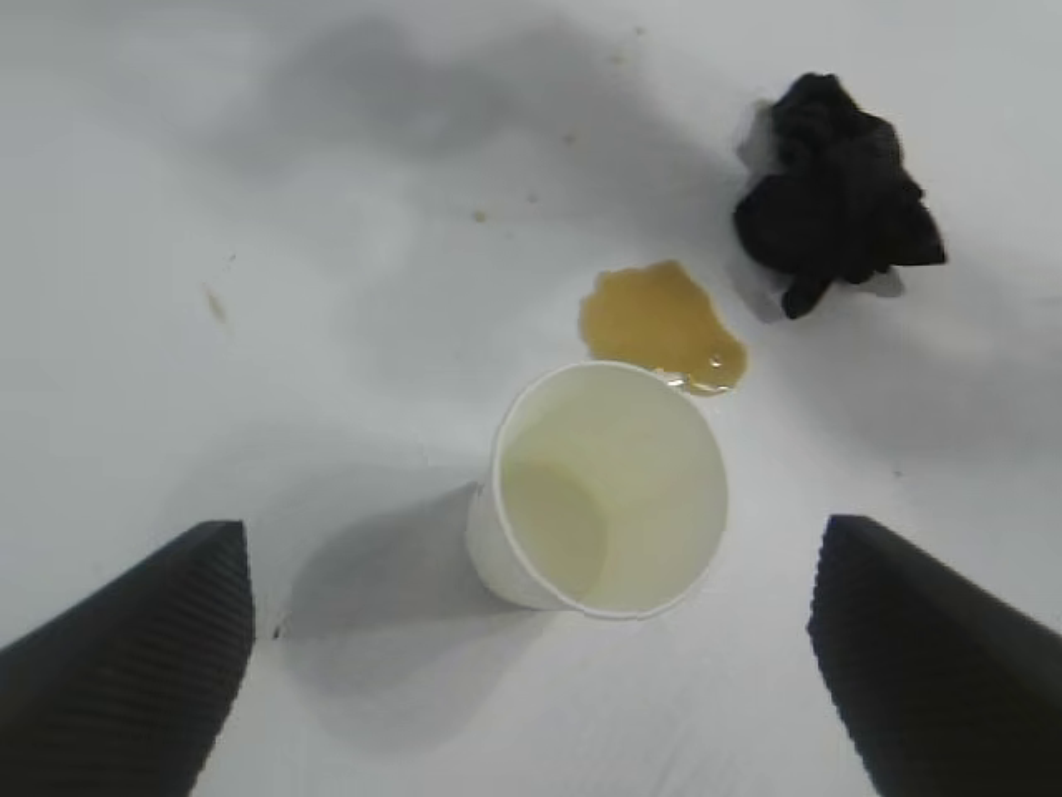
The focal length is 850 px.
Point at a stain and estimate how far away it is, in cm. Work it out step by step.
Position in the image: (647, 316)
Edge pixels: (592, 293), (743, 348)
Span in pixels = sqrt((743 - 592)^2 + (348 - 293)^2) = 161 px
Real span: about 6.8 cm
Depth = focal length * real span / span in pixels = 850 * 6.8 / 161 = 35.9 cm
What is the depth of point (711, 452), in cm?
23.9
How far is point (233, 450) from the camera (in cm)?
27.4
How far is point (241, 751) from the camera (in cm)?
24.3
